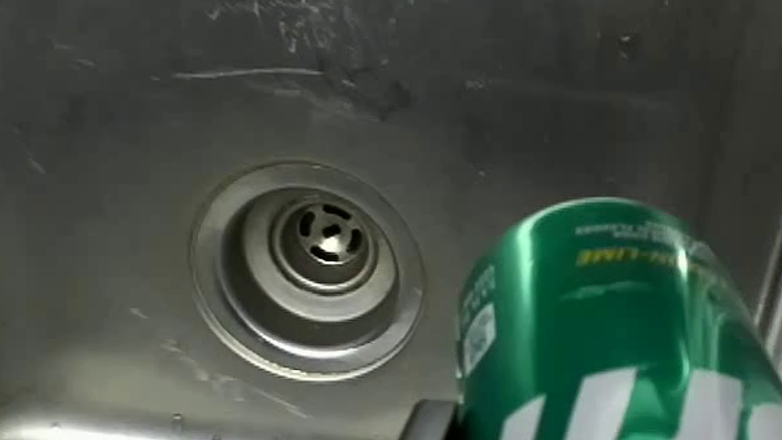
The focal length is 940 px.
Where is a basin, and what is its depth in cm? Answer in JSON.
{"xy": [86, 150], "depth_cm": 43.1}
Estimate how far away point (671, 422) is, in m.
0.132
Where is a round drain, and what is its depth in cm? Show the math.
Location: (304, 247)
Opposite edges: (194, 271), (421, 271)
Apparent size = 421 − 194 = 227 px
Physical size ≈ 11.3 cm
Distance = focal length × physical size / apparent size = 940 × 11.3 / 227 = 46.8 cm
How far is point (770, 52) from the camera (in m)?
0.309
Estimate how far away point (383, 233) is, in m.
0.444
